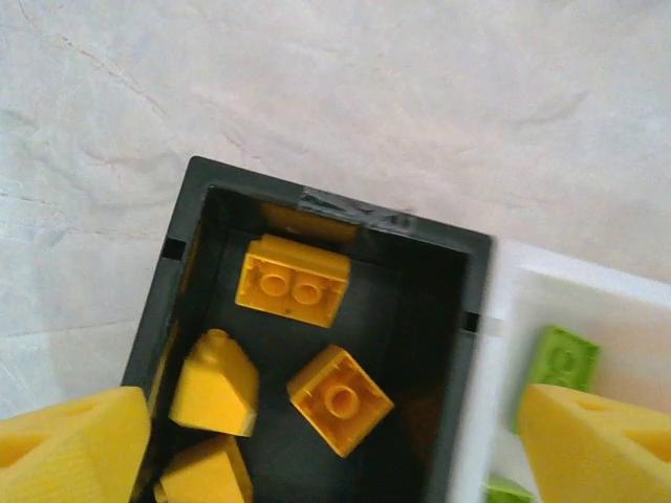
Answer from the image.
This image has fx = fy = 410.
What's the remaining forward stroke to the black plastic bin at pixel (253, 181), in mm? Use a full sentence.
The fingertips would draw even with the black plastic bin at pixel (253, 181) after a forward move of 77 millimetres.
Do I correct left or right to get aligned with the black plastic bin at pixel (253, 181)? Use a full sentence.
To bring the tool in line with the black plastic bin at pixel (253, 181), nudge it left.
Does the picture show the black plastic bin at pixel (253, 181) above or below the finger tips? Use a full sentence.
In the picture, the black plastic bin at pixel (253, 181) is above the finger tips.
